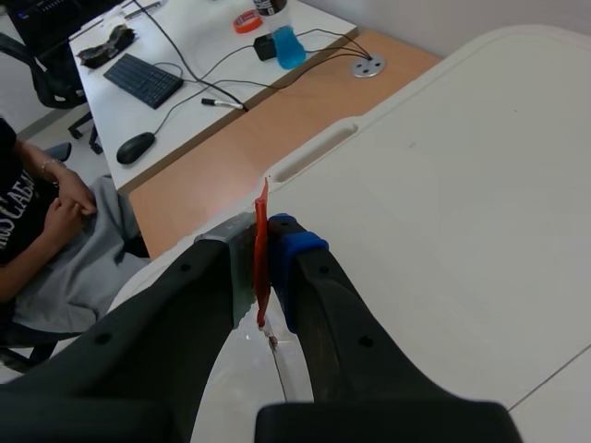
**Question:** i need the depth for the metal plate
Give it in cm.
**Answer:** 79.7

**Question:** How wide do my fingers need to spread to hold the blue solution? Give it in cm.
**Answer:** 5.7

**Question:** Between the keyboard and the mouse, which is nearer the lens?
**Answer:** mouse

